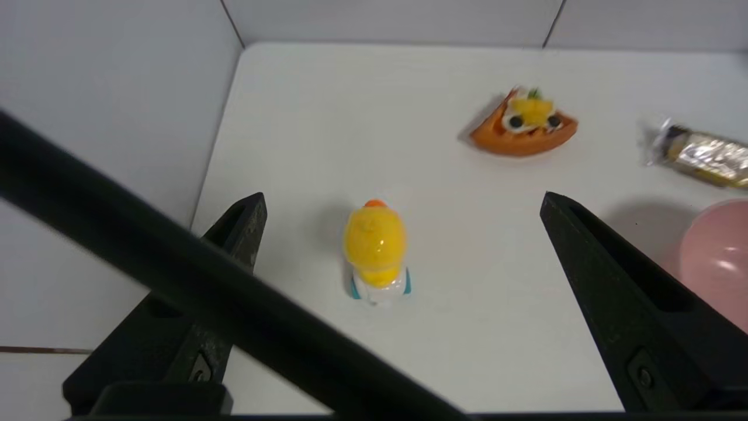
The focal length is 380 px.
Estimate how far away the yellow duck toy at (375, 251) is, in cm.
29.8
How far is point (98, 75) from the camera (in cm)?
29.5
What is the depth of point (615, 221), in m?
0.39
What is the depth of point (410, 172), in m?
0.43
